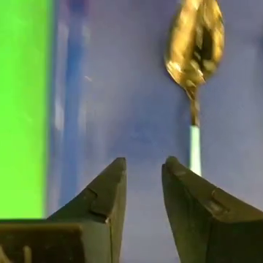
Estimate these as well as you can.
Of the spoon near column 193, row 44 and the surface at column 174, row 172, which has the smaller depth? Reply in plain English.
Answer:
Out of the spoon near column 193, row 44 and the surface at column 174, row 172, closest to the camera is the surface at column 174, row 172.
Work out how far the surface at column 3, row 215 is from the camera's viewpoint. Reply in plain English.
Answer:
In camera coordinates, the surface at column 3, row 215 has a depth of 18.6 centimetres.
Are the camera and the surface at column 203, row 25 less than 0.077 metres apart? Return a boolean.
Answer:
False
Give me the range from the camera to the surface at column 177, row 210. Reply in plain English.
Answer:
The range from the camera to the surface at column 177, row 210 is 8.3 centimetres.
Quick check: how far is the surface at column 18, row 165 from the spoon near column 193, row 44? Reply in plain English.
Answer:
In the real scene, the surface at column 18, row 165 and the spoon near column 193, row 44 are separated by 15.8 centimetres, point to point.
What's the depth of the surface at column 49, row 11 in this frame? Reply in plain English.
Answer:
Along the camera's viewing axis, the surface at column 49, row 11 is 16.7 centimetres out.
